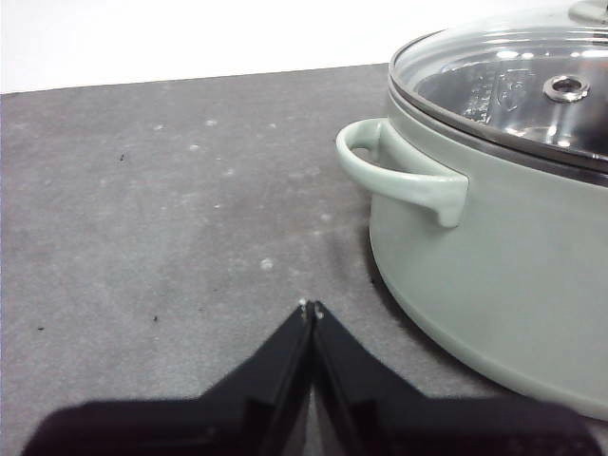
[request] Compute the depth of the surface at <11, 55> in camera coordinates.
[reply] 25.4 inches
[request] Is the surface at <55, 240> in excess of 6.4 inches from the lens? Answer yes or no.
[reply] Yes
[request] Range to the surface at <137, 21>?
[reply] 25.7 inches
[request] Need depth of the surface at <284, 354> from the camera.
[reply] 3.8 inches
